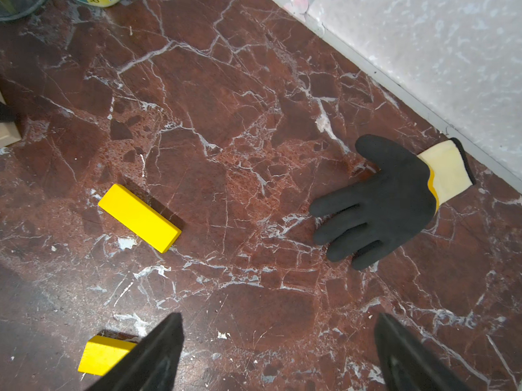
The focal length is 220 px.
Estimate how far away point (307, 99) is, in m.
0.316
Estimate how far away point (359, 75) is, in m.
0.331
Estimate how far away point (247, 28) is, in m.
0.313
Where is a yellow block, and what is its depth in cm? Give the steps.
Pixel: (139, 217)
Opposite edges: (106, 192), (173, 243)
Size in pixels = sqrt((173 - 106)^2 + (243 - 192)^2) = 84 px
Real size: about 9.4 cm
Depth = focal length * real size / size in pixels = 220 * 9.4 / 84 = 24.6 cm
